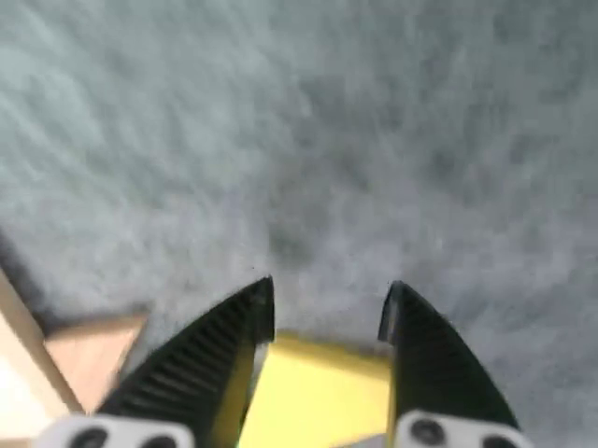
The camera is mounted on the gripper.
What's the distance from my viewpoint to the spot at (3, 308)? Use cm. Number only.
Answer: 12.3
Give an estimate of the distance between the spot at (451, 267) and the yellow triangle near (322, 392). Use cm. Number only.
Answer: 6.0
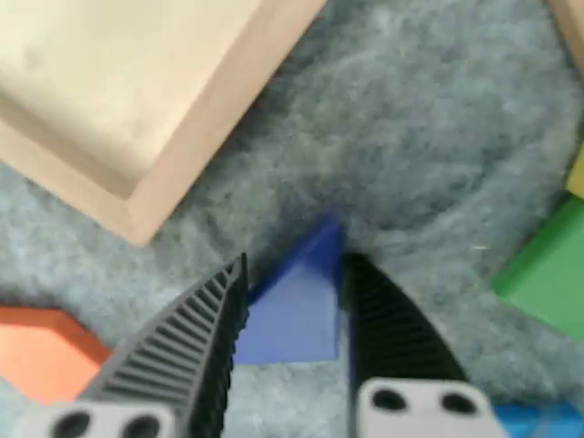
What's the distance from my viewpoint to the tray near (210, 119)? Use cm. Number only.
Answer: 10.2
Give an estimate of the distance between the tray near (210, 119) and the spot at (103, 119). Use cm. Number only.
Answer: 2.7
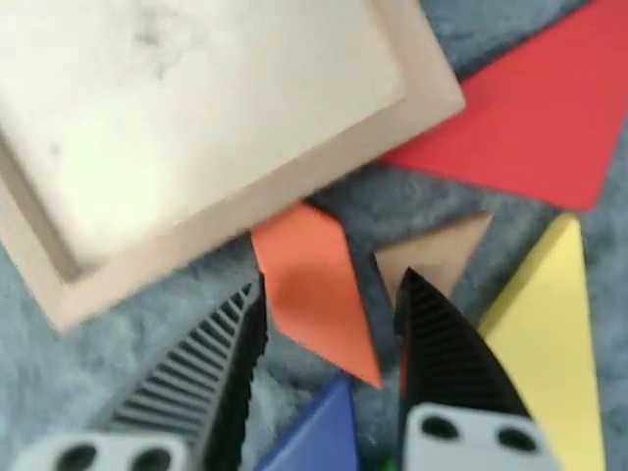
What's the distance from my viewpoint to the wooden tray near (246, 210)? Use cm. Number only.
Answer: 11.9
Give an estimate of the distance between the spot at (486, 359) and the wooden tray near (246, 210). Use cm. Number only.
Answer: 6.8
